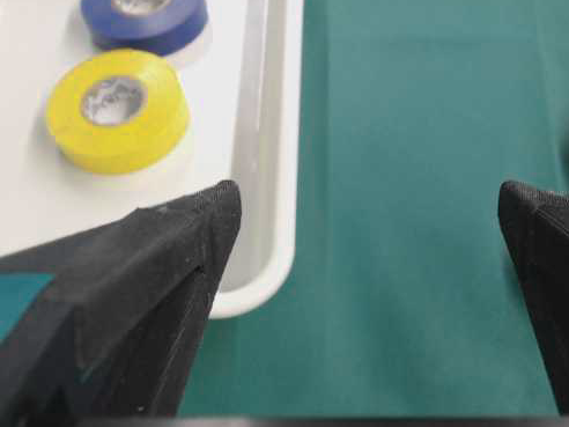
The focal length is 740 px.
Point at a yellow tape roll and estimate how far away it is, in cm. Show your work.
Position in the image: (117, 111)
Opposite edges: (55, 139), (179, 86)
Size in pixels = √((179 − 55)² + (139 − 86)²) = 135 px
Physical size ≈ 7.2 cm
Depth = focal length × physical size ÷ size in pixels = 740 × 7.2 ÷ 135 = 39.5 cm
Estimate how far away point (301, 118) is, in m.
0.425
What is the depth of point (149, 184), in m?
0.401
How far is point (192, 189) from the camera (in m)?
0.399
